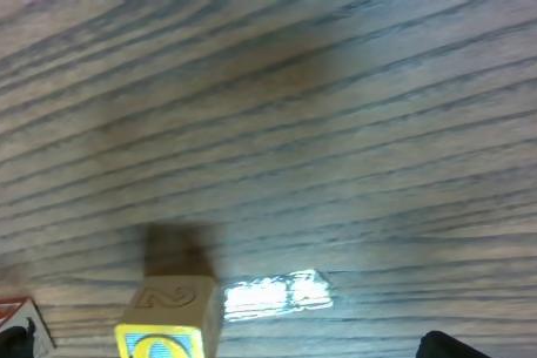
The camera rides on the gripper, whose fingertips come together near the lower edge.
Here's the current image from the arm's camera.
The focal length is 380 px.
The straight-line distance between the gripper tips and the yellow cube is 1.5 in.
